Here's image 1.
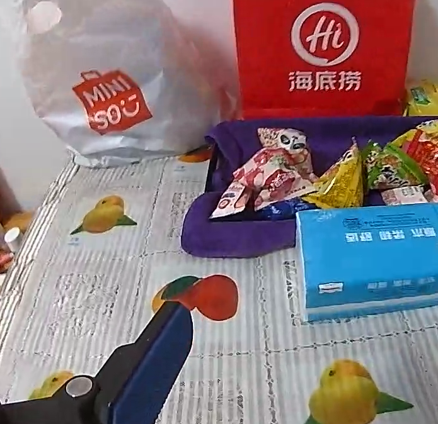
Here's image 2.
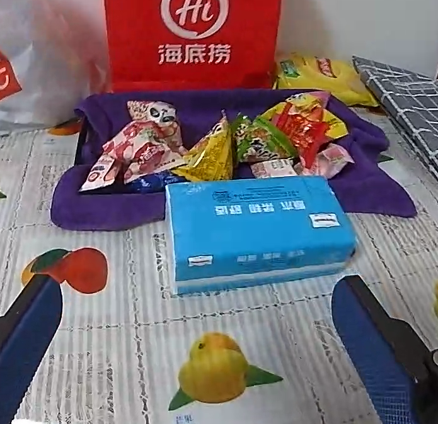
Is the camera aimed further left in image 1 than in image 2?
yes

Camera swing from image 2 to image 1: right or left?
left

